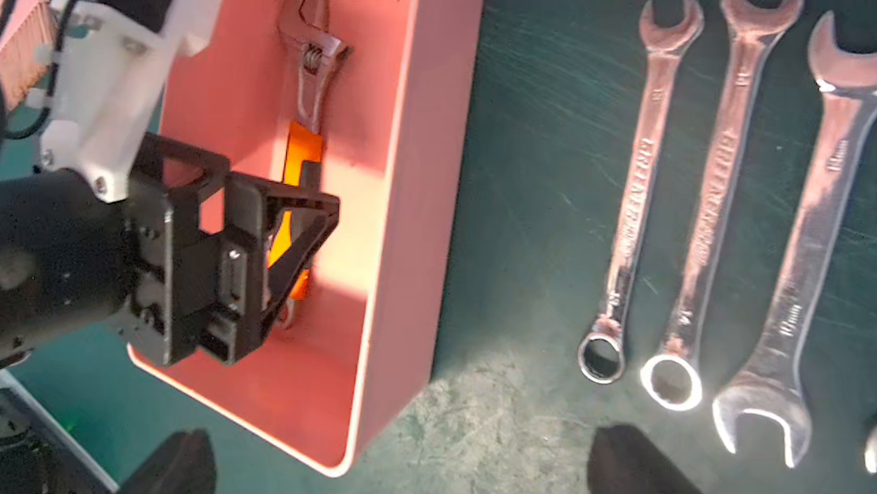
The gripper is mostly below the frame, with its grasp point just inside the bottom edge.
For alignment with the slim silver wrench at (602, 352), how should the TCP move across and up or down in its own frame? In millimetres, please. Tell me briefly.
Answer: It's 95 mm to the right and 93 mm down.
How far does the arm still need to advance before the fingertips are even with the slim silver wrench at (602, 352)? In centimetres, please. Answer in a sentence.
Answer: The axial distance from the jaws to the slim silver wrench at (602, 352) is 13.0 cm.
